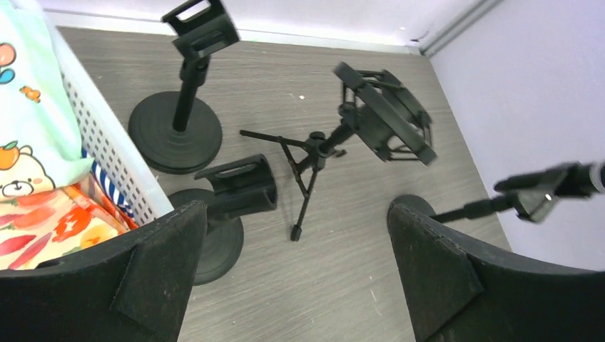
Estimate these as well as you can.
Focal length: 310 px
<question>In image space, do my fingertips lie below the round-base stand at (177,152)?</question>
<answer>yes</answer>
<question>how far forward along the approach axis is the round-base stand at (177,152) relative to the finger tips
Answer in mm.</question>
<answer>176 millimeters</answer>
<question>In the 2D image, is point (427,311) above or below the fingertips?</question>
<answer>below</answer>
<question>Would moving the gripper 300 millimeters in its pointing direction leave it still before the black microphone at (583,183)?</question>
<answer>no</answer>
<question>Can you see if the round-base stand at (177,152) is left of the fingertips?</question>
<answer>yes</answer>
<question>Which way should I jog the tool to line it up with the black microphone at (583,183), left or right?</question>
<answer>right</answer>
